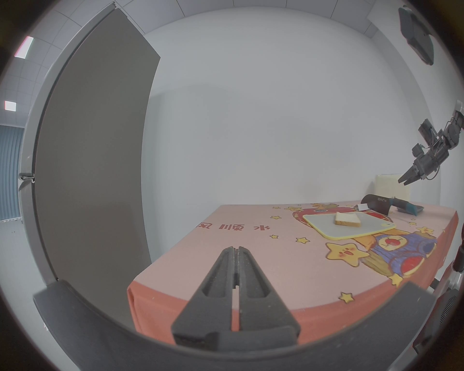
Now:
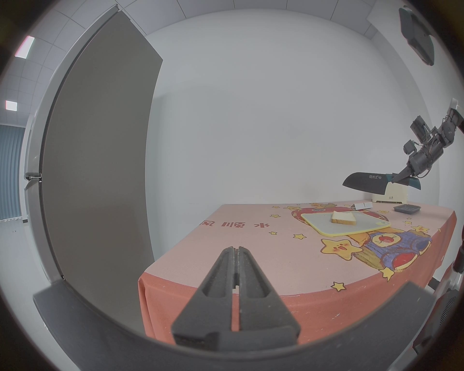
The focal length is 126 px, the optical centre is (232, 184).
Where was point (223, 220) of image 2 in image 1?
[221, 222]
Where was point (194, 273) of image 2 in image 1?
[187, 284]
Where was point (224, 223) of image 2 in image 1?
[222, 225]
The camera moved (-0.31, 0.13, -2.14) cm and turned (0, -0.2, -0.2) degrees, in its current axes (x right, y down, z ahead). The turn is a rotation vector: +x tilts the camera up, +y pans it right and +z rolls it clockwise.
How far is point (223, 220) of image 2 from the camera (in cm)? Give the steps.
Same point in image 1: (221, 222)
Lens distortion: small
Without the rotation = (221, 222) rotated by (0, 0.2, 0.2) degrees = (221, 222)
Disparity in x = 221 - 223 = -2 px, too small to triangulate
Estimated depth ≈ 40.1 cm
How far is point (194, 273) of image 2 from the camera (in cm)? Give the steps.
Same point in image 1: (187, 284)
Lens distortion: too large to triangulate
Estimated depth ≈ 14.7 cm
